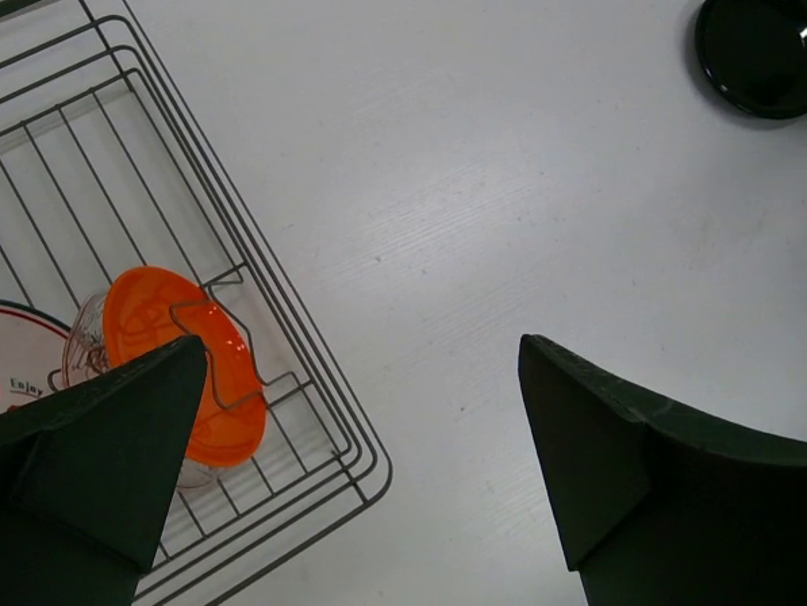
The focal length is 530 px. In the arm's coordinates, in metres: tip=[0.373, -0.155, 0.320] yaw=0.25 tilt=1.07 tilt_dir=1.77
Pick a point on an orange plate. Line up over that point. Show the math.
Orange plate: pixel (138, 322)
Spot straight below the gripper: (340, 371)
Gap right in the image ≈ -0.127 m
Gap up in the image ≈ 0.027 m
Image right, in the arm's axes = (cos(yaw), sin(yaw)) = (cos(0.25), sin(0.25)) = (0.969, 0.247)
Image up, in the arm's axes = (-sin(yaw), cos(yaw)) = (-0.247, 0.969)
Move = gap right * image right + gap up * image up = -0.127 * (0.969, 0.247) + 0.027 * (-0.247, 0.969) = (-0.130, -0.005) m
Goal = tip + move = (0.373, -0.155) + (-0.130, -0.005) = (0.243, -0.160) m
Distance to move = sqrt((-0.130)^2 + (-0.005)^2) = 0.130 m
Lined up before the move (within 0.02 m)? 0.130 >= 0.02, so no
